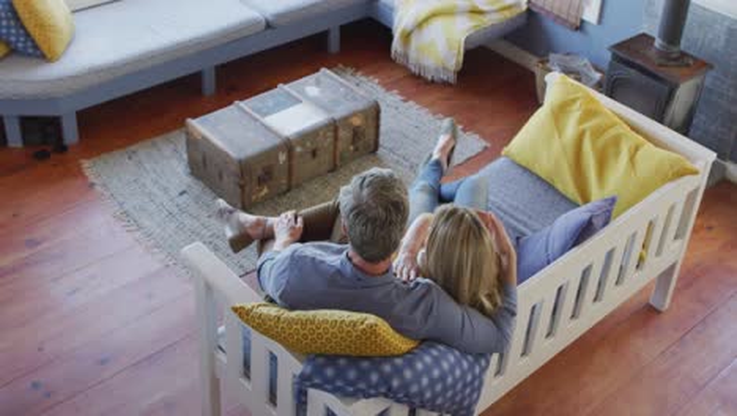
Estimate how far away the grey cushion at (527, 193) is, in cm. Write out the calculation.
Edge pixels: (494, 159), (548, 225)
True size ≈ 29.2 cm
Size in the image = √((548 - 494)² + (225 - 159)²) = 85 px
Focal length ≈ 940 px
Distance = focal length · true size / size in the image = 940 · 29.2 / 85 = 322.9 cm
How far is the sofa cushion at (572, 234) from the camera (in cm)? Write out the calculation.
Edge pixels: (517, 262), (616, 196)
True size ≈ 34.3 cm
Size in the image = √((616 - 517)² + (262 - 196)²) = 119 px
Distance = focal length · true size / size in the image = 940 · 34.3 / 119 = 270.9 cm
